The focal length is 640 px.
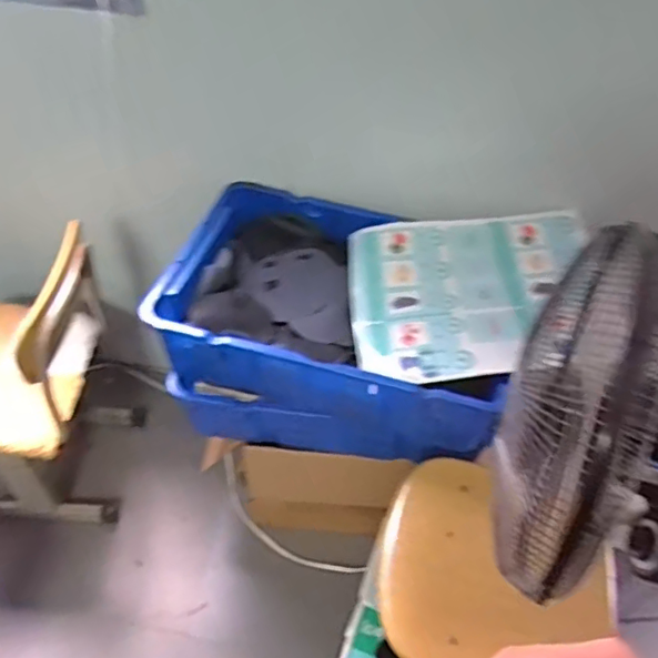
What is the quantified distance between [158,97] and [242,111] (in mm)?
200

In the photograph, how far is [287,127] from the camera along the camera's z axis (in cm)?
158.1

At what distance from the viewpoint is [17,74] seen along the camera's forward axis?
1.354m

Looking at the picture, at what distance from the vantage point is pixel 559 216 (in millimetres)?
1334

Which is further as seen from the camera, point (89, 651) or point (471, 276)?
point (89, 651)

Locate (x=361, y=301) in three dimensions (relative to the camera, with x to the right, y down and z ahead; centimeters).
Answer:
(6.1, -5.3, 122.2)

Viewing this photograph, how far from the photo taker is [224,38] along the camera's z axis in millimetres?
1450

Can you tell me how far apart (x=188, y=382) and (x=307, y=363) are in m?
0.288

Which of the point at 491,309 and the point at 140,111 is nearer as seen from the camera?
the point at 491,309

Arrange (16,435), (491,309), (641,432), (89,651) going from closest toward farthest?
(641,432) → (491,309) → (16,435) → (89,651)

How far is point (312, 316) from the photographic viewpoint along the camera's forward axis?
1223mm

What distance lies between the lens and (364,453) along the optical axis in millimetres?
1284

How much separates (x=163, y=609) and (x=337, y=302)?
0.901 meters

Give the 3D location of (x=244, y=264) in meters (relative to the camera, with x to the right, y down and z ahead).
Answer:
(-0.175, -0.134, 1.330)

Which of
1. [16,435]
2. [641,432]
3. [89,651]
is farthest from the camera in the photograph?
[89,651]

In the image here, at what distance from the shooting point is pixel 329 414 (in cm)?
119.5

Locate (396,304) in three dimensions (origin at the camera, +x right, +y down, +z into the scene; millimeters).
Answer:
(128, -46, 1211)

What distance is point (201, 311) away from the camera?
118.5 cm

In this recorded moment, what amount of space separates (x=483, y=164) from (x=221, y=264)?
0.712 metres

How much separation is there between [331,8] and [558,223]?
674mm

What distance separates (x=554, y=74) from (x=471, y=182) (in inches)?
13.64

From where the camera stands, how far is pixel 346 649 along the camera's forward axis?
1262 millimetres

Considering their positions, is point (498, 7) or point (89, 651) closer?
point (498, 7)
